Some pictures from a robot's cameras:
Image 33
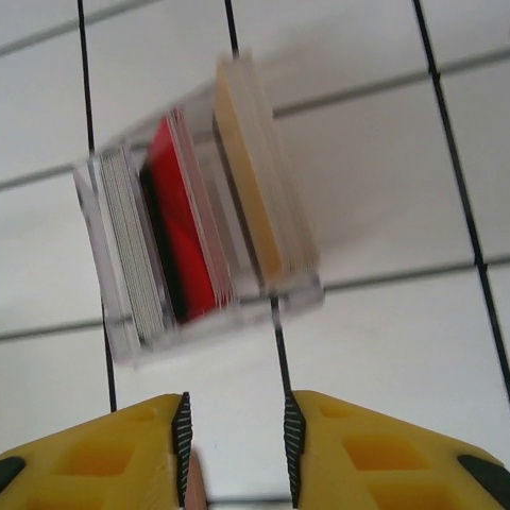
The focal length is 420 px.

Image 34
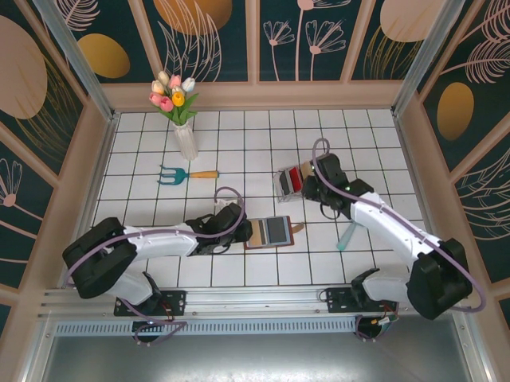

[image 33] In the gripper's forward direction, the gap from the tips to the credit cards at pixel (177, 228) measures 10.0 centimetres.
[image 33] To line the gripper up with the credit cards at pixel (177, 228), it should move 2.4 centimetres to the left and 0.3 centimetres up.
